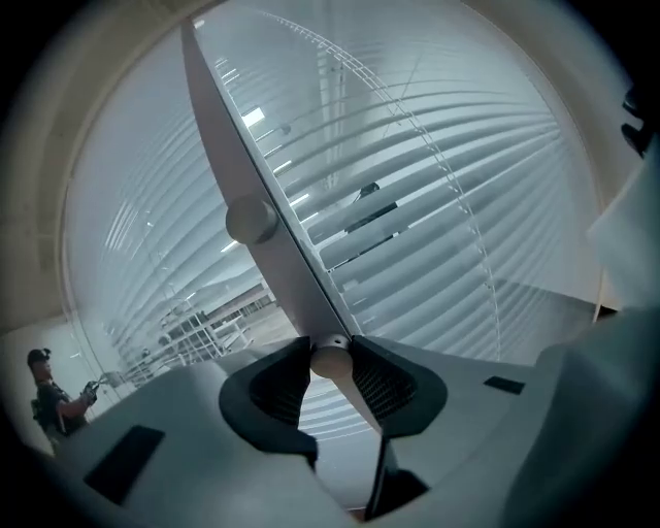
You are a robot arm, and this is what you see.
Next, the distance between the surface at (315, 337) and the small pale round knob seen at (331, 361). Report lengths in mm. Digits only.
19
How far off is the surface at (275, 276) from whoever took this picture? Report lengths in mm. Digits only.
99
Estimate how far from the lens the small pale round knob seen at (331, 361) is. Report lengths in mm. Digits only.
90
